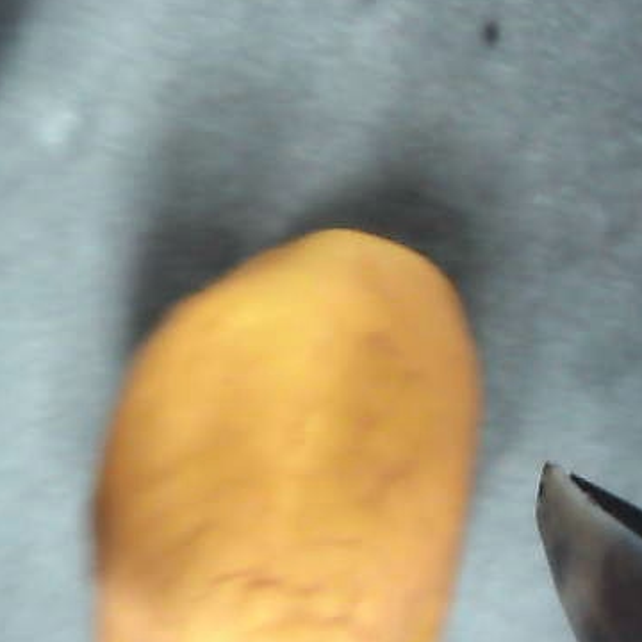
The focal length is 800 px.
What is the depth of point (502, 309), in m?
0.16
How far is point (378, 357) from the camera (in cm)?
11.1
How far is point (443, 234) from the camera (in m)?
0.16
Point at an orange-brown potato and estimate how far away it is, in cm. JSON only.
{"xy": [289, 460], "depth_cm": 10.7}
